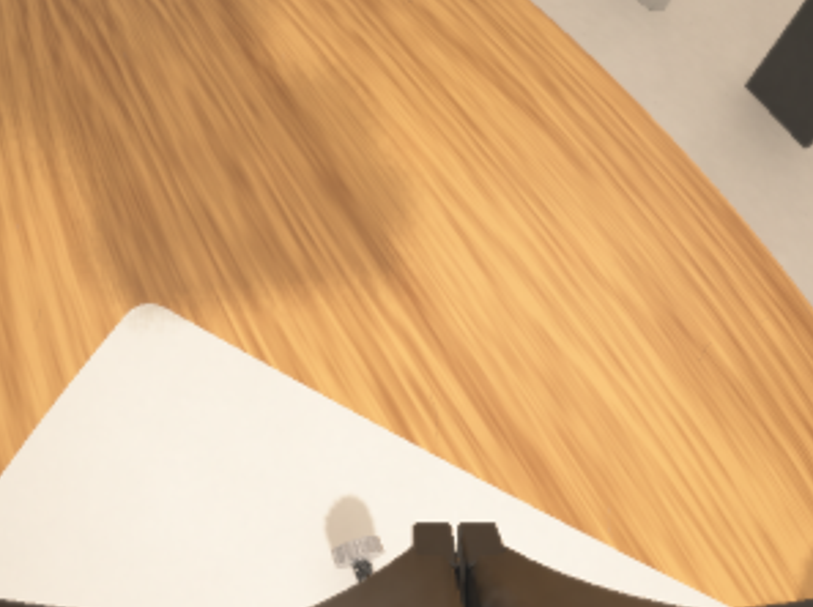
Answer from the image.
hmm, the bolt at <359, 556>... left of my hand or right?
left
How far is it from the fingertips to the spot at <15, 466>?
19.6 centimetres
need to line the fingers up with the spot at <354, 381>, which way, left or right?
left
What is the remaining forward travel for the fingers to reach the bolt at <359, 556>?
10.0 centimetres
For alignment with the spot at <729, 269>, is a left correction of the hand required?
no
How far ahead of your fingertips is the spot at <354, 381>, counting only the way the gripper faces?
16.6 centimetres
